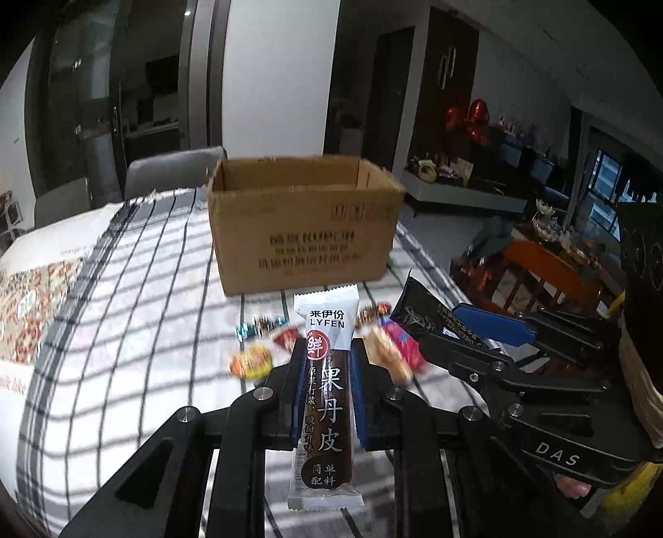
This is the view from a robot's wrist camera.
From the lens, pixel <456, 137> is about 2.16 m away.
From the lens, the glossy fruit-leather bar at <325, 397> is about 0.10 m away.
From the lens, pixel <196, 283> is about 0.35 m away.
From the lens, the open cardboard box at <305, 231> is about 0.29 m away.
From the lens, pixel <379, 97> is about 2.63 m away.
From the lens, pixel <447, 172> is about 2.19 m away.
